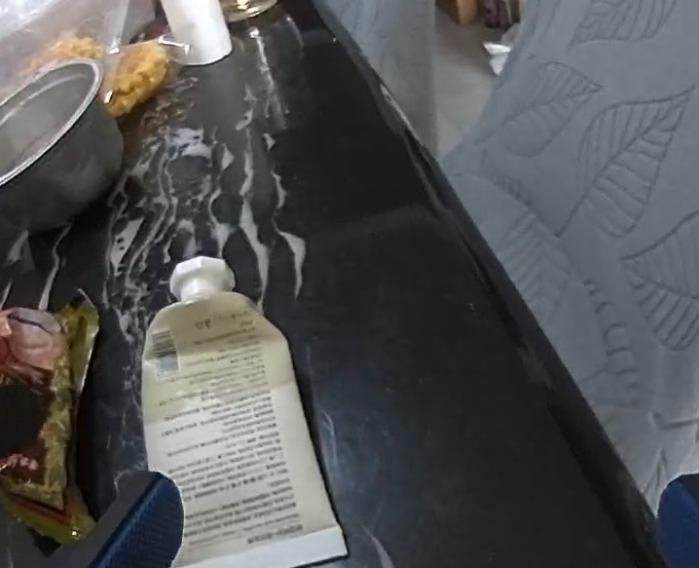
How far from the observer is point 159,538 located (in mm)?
101

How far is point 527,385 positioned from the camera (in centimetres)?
16.9

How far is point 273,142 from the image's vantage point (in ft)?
0.989

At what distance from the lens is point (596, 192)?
0.435 meters

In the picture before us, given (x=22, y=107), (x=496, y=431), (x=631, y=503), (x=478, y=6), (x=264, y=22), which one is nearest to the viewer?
(x=631, y=503)

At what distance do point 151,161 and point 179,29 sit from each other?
5.45 inches

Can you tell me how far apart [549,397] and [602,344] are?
287 millimetres

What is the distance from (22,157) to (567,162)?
0.406 meters

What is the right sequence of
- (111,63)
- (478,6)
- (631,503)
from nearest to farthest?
(631,503) → (111,63) → (478,6)

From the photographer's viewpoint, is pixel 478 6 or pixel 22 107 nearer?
pixel 22 107

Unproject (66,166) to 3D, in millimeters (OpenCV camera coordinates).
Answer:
(-136, -56, 261)

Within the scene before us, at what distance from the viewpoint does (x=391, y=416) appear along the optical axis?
0.562ft

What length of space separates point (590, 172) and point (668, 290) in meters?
0.123

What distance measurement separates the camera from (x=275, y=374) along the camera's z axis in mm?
174

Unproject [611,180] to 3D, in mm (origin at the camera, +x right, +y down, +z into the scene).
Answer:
(196, -80, 418)

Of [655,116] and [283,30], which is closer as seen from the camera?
[655,116]

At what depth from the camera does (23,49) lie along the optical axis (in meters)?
0.367

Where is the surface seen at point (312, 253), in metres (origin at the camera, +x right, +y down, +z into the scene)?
(-0.015, -0.012, 0.231)

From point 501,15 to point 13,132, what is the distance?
206.7cm

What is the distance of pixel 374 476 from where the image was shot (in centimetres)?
15.8

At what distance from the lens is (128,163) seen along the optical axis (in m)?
0.325

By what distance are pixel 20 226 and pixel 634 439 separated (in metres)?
0.420
